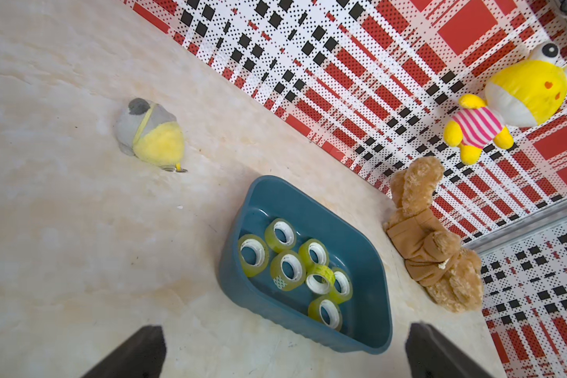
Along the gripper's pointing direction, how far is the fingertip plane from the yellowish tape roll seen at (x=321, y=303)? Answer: roughly 19.9 cm
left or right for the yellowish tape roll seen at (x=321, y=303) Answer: right
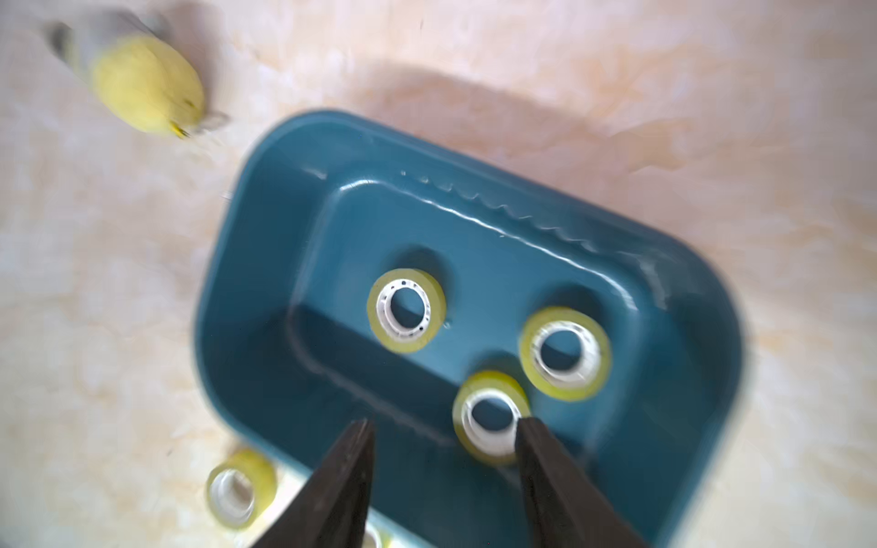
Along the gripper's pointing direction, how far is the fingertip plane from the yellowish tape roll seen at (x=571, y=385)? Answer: roughly 7.0 cm
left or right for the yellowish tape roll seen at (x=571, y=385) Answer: right
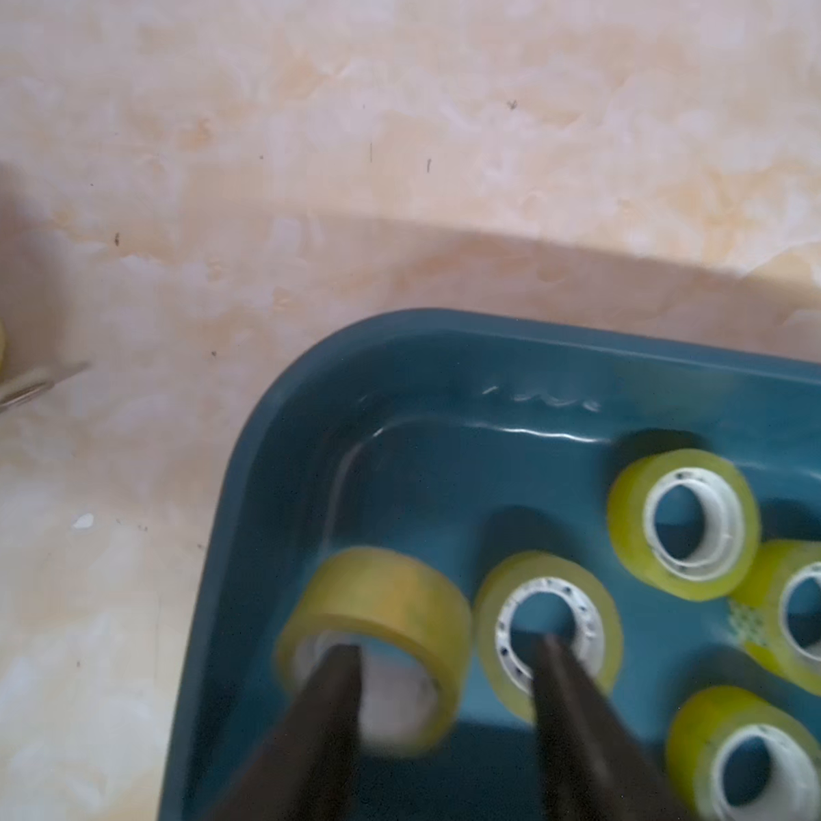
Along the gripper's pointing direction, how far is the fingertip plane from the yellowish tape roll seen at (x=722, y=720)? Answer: roughly 3.1 cm
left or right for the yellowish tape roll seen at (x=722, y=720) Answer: right
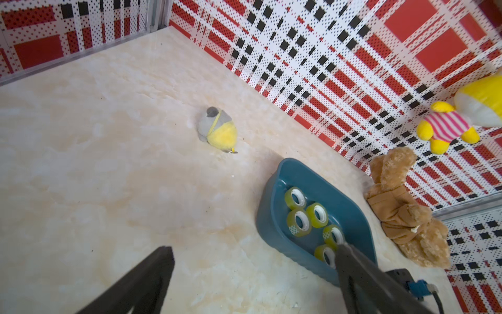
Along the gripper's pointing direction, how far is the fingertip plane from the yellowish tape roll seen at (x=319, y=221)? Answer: roughly 21.2 cm
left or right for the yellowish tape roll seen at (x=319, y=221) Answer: right
